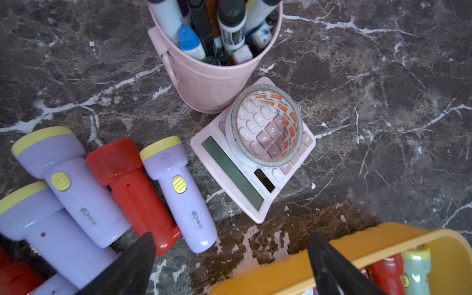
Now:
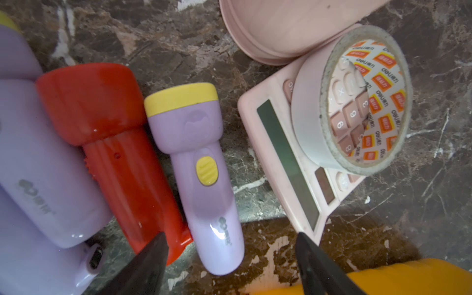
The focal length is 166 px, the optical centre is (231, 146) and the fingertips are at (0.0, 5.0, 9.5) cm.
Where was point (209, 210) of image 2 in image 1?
[184, 208]
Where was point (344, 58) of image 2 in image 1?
[256, 100]
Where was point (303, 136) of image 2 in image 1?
[235, 152]
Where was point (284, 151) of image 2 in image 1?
[227, 164]
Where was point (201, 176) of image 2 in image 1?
[176, 188]
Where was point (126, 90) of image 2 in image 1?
[130, 150]
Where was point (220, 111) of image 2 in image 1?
[183, 149]
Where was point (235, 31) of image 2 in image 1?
[187, 101]
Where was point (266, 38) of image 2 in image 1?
[202, 103]
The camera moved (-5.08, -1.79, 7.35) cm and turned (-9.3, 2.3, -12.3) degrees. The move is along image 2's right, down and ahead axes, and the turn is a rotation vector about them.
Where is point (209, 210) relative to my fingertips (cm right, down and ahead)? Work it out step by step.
In image 1: (184, 208)
Lens distortion: small
With the camera's turn undone = (184, 208) rotated by (9.3, -2.3, 12.3) degrees = (170, 168)
Shift in y = 168 - 210 = -42 px
Pixels from centre = 168 - 146 = 22 px
Depth = (focal length × move down - pixels from centre × move ahead) / shift = (166 × (-1.79) - 22 × 7.35) / (-42) = (-297.14 - 161.7) / (-42) = -458.84 / (-42) = 10.9 cm
Right of the camera ≈ -1.5 cm
Down from the camera ≈ 4.0 cm
From the fingertips = (right, down, depth) - fingertips = (-1.5, 4.0, 10.9) - (0.0, 5.0, 9.5) = (-1.5, -1.0, 1.4) cm
Between the fingers? no
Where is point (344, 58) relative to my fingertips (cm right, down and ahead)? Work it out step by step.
In image 1: (256, 100)
Lens distortion: small
With the camera's turn undone = (256, 100) rotated by (9.3, -2.3, 12.3) degrees = (263, 76)
Shift in x = 263 - 344 = -81 px
Pixels from centre = 263 - 231 = 32 px
Depth = (focal length × move right - pixels from centre × move ahead) / shift = (166 × (-5.08) - 32 × 7.35) / (-81) = (-843.28 - 235.2) / (-81) = -1078.48 / (-81) = 13.3 cm
Right of the camera ≈ 9.1 cm
Down from the camera ≈ -6.6 cm
From the fingertips = (right, down, depth) - fingertips = (9.1, -6.6, 13.3) - (0.0, 5.0, 9.5) = (9.1, -11.6, 3.8) cm
Between the fingers? no
